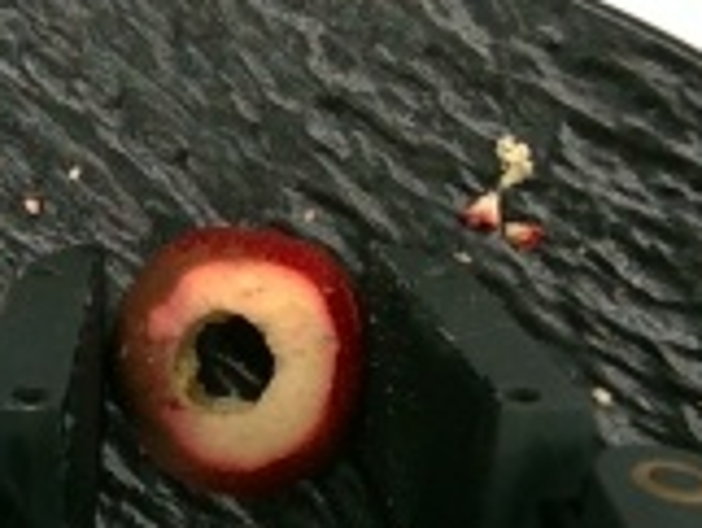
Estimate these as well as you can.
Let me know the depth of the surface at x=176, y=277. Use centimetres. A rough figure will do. 9cm.
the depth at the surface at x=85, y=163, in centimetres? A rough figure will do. 11cm.
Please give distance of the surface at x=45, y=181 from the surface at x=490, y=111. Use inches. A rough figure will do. 2in.
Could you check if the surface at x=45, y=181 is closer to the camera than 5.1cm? No.
